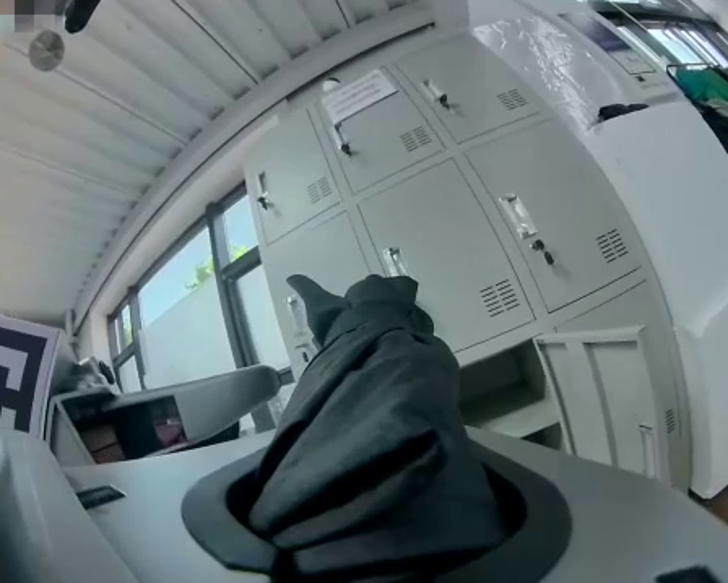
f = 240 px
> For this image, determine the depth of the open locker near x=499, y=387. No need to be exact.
77 centimeters
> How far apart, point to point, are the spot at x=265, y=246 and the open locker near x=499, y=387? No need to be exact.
91 centimeters
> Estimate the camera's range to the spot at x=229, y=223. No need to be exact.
181 centimeters
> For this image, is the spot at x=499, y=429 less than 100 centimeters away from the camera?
yes
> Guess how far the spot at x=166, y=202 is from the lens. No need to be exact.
167 centimeters
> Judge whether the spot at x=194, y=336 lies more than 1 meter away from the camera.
yes
